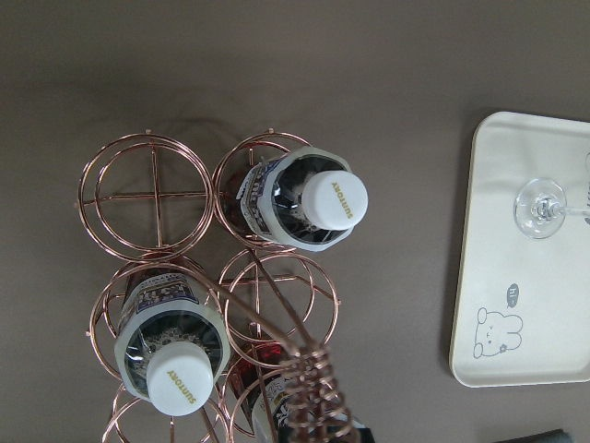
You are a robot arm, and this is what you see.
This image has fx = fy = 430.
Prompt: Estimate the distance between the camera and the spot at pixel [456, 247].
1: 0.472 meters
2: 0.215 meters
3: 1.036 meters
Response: 1

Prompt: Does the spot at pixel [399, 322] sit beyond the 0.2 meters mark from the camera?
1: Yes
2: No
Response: 1

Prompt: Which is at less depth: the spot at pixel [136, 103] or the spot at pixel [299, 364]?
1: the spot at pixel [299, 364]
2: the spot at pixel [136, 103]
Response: 1

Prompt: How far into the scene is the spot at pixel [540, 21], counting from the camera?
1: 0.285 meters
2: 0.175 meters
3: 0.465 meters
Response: 3

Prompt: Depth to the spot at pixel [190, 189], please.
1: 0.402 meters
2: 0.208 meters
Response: 1

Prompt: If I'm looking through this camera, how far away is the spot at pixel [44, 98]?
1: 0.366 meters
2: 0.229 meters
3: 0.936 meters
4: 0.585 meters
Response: 1

